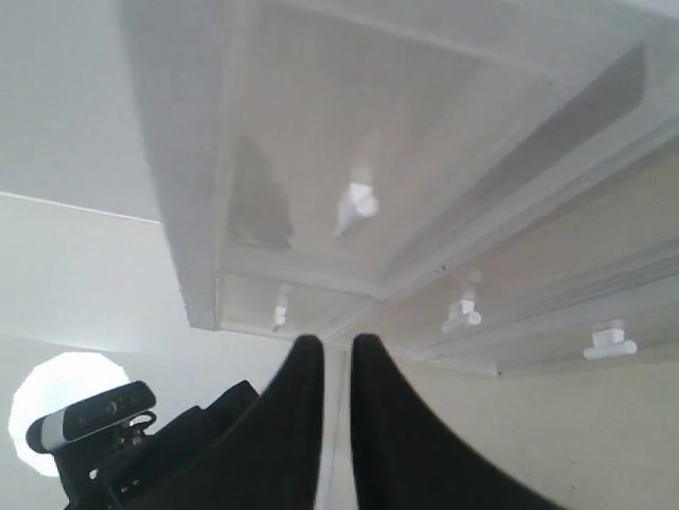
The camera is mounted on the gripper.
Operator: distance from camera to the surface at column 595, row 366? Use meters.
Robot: around 0.299m
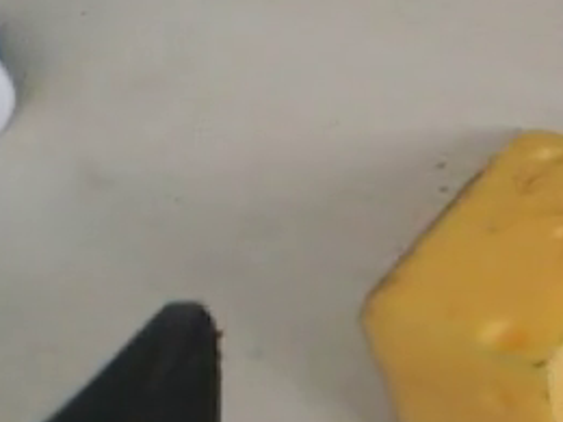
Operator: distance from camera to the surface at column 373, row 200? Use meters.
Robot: around 0.236m
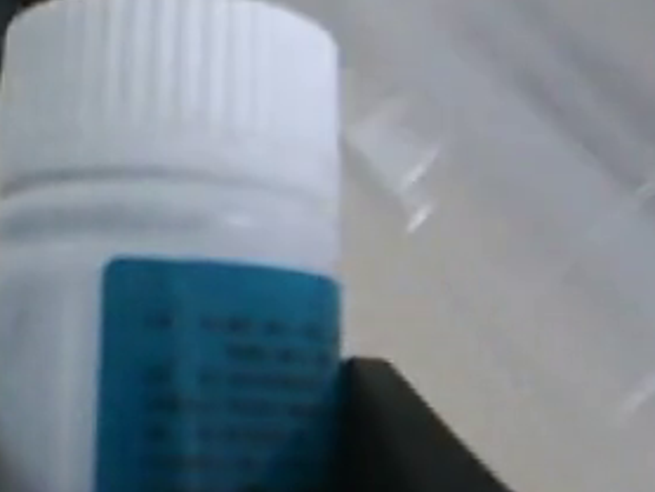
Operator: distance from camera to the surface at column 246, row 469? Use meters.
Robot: around 0.100m
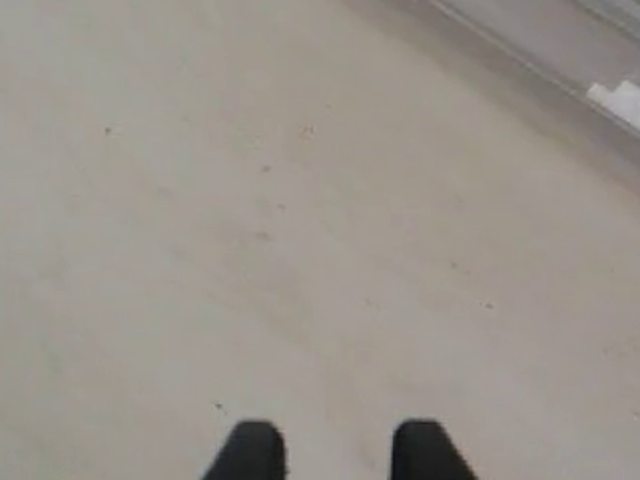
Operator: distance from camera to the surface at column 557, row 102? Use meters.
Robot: around 0.376m
